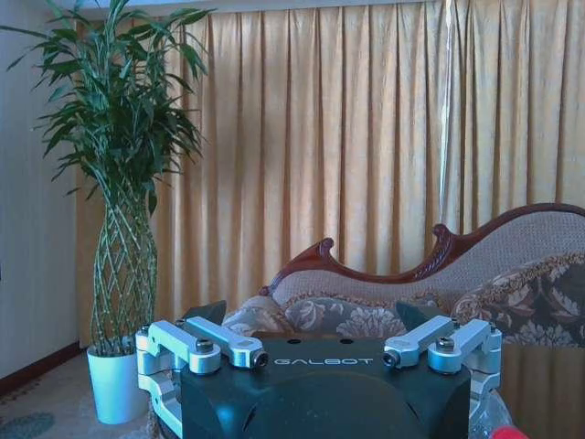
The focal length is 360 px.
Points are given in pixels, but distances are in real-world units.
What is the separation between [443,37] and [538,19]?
1.893 feet

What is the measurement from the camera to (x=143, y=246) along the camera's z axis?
5.950 ft

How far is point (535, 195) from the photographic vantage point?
2.22 metres

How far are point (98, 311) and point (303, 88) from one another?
176.1cm

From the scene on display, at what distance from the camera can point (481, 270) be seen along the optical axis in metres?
1.67

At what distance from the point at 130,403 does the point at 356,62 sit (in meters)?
2.32

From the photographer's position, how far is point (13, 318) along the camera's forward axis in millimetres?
2054

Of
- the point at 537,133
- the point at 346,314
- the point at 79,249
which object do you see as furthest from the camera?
the point at 79,249

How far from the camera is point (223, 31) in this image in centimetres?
236.8

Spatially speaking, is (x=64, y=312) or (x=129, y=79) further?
(x=64, y=312)

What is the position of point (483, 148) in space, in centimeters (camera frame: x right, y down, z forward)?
(118.7, -47.4, 223.5)

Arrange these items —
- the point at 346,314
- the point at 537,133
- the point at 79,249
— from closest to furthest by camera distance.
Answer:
the point at 346,314 → the point at 537,133 → the point at 79,249

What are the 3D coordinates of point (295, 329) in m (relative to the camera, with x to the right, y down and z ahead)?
(0.006, 0.448, 1.527)

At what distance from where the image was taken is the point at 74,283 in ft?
8.28

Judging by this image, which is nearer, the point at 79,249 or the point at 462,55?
the point at 462,55

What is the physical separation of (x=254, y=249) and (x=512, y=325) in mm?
1543

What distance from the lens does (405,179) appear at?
7.432 feet

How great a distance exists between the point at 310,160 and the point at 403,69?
811 millimetres

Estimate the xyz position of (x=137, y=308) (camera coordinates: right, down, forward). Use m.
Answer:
(-0.817, 0.440, 1.864)

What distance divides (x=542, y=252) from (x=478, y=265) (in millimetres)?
278

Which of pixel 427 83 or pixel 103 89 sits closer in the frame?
pixel 103 89

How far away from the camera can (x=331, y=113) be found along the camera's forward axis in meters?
2.31

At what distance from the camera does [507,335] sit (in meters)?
1.40
